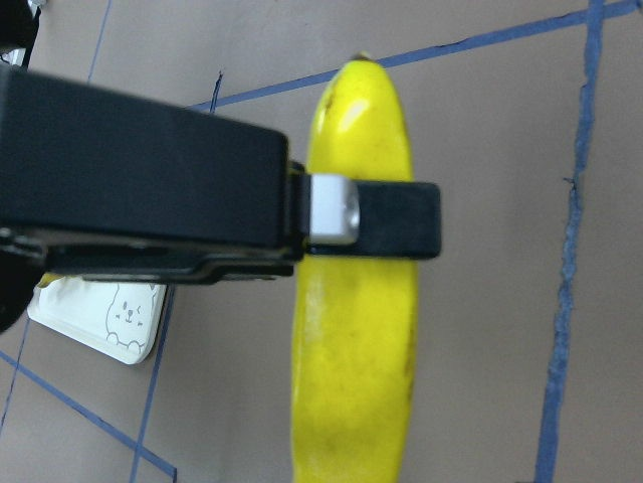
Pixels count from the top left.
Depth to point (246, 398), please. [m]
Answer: 0.416 metres
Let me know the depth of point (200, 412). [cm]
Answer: 45.2 centimetres
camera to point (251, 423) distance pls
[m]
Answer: 0.407 metres
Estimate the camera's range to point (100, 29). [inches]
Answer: 32.9 inches
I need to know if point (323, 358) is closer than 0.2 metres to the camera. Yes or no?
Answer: Yes
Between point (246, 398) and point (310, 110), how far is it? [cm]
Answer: 27.3 centimetres
